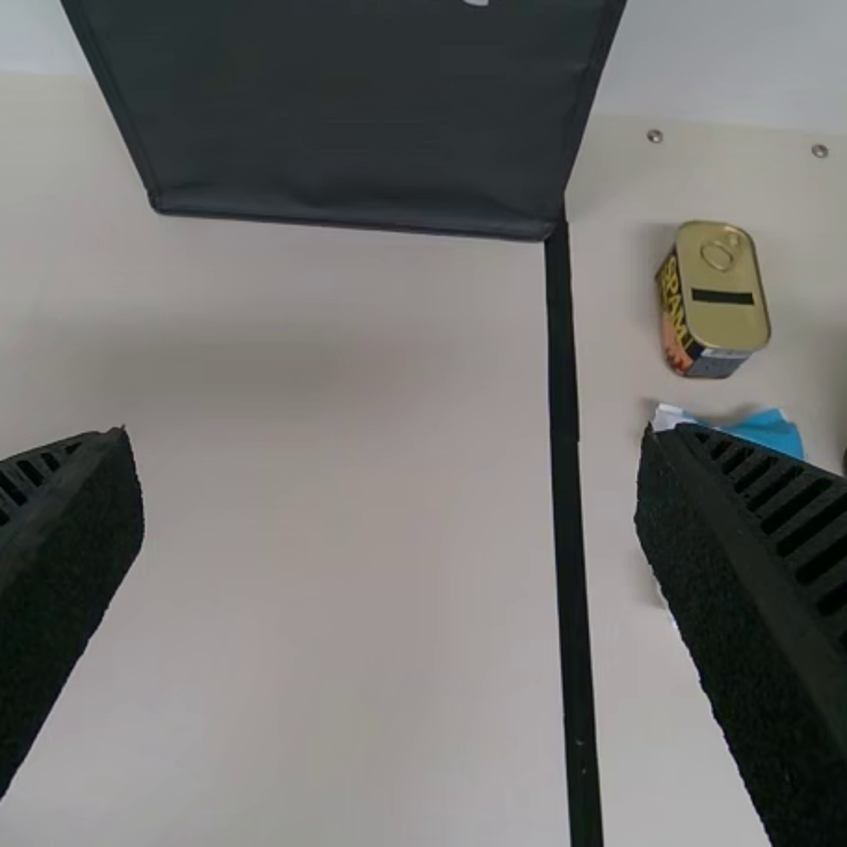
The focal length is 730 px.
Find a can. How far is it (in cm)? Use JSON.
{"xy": [710, 281], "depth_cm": 48.1}
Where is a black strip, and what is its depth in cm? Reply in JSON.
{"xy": [558, 257], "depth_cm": 53.4}
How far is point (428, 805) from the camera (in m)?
0.380
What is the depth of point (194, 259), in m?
0.511
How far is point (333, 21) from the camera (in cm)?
38.8
